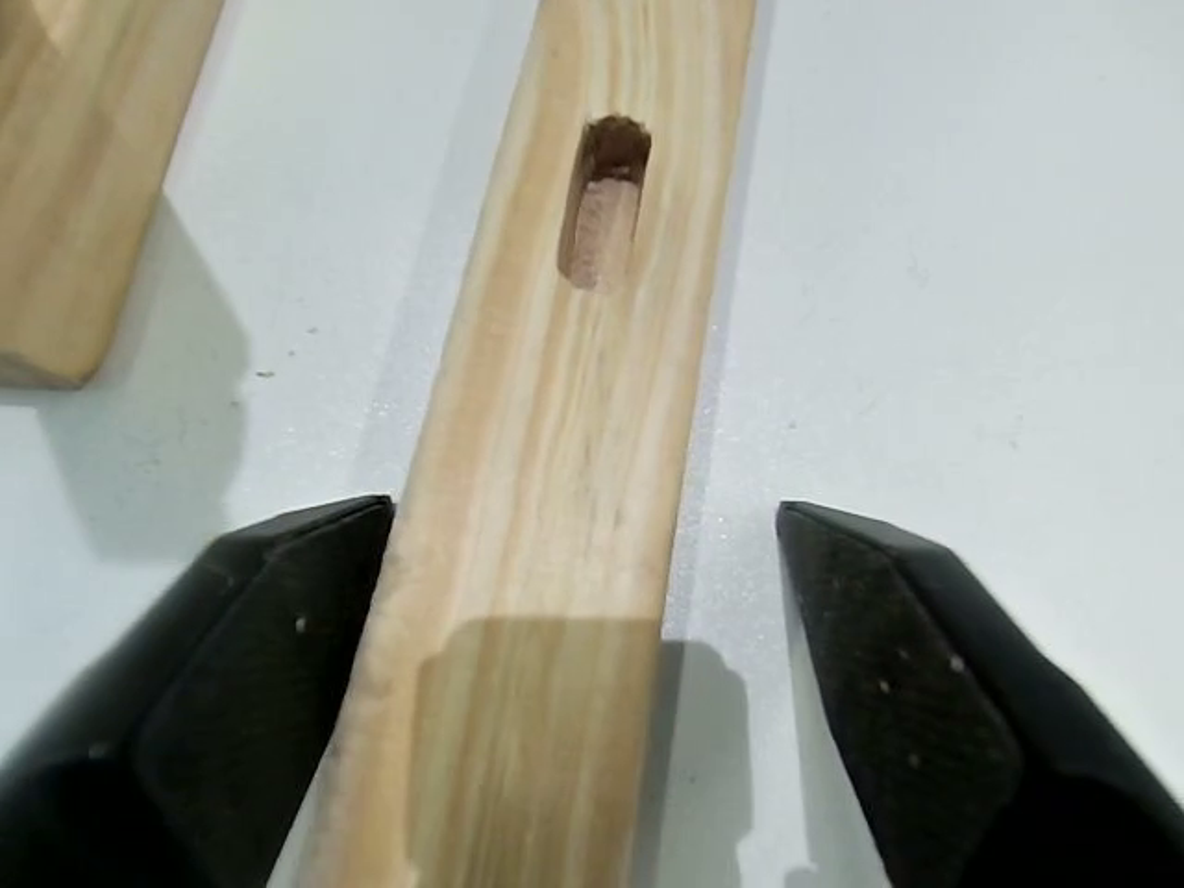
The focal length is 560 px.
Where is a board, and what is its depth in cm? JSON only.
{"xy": [487, 753], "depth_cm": 7.0}
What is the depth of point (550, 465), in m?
0.081
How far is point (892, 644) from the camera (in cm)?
6.8
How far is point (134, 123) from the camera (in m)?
0.113
